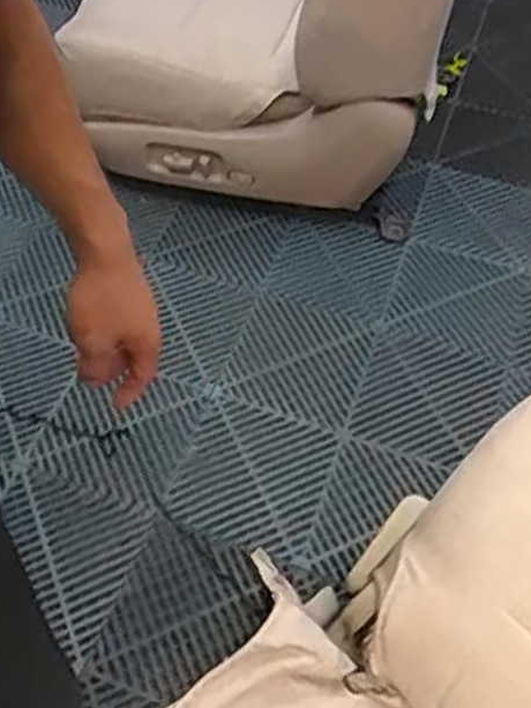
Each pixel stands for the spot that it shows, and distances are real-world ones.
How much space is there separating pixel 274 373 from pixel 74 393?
0.950 feet

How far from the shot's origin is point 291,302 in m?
1.314

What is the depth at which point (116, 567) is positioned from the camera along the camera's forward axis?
43.25 inches

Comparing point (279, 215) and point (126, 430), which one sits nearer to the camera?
point (126, 430)

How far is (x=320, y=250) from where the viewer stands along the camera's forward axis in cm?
138.3

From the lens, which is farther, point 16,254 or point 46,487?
point 16,254

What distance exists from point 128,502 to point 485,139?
0.940 metres

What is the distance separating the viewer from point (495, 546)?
0.817 m

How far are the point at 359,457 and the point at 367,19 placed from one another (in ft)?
1.976

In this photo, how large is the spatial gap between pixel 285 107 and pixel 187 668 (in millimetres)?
764

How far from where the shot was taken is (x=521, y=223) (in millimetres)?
1414

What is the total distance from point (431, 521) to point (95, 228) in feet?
1.547

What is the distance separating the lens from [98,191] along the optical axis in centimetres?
55.6

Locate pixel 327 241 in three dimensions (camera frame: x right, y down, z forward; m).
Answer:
(0.102, -0.186, 1.387)

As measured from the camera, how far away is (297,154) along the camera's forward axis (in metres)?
1.785

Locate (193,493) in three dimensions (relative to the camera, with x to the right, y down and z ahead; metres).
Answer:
(-0.096, 0.182, 1.151)

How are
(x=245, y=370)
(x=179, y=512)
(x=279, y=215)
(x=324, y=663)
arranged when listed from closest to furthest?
(x=324, y=663) < (x=179, y=512) < (x=245, y=370) < (x=279, y=215)

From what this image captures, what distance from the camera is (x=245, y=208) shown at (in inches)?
54.94

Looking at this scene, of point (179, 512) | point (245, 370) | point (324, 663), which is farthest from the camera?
point (245, 370)

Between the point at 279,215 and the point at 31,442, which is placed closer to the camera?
the point at 31,442

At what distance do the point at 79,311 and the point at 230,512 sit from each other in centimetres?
59.2

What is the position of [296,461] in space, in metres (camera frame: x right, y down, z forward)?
(0.041, 0.143, 1.180)

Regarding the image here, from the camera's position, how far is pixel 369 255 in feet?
4.536
